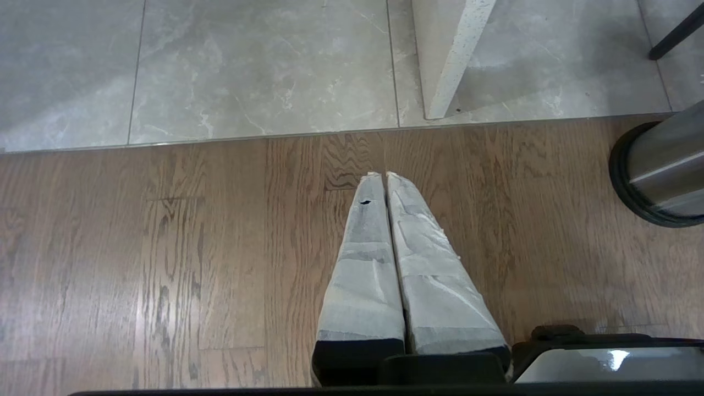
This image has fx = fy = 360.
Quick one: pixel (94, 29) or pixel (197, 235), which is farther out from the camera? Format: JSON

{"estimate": "pixel (94, 29)"}

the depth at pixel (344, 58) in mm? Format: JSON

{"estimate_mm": 848}

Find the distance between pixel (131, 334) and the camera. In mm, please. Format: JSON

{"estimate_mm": 693}

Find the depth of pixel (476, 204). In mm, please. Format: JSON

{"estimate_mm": 748}

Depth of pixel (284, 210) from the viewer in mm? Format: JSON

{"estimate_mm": 752}

